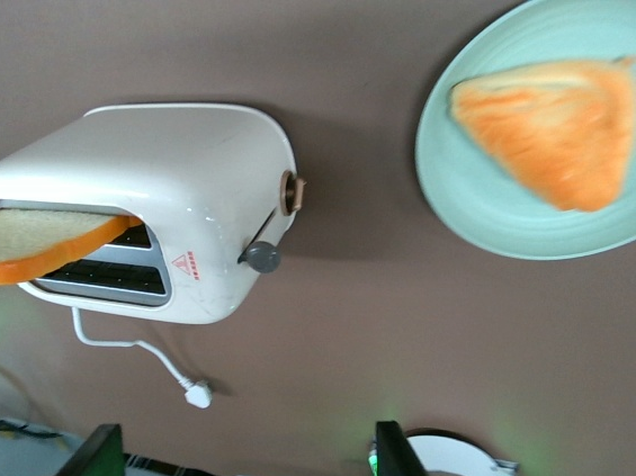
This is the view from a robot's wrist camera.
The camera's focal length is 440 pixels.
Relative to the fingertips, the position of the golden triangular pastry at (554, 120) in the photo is higher.
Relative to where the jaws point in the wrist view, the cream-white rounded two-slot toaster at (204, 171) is 4 inches up.
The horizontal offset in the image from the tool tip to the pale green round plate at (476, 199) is 7 inches right.
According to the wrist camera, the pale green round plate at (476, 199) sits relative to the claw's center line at 3 inches up.
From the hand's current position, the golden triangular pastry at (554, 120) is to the right.
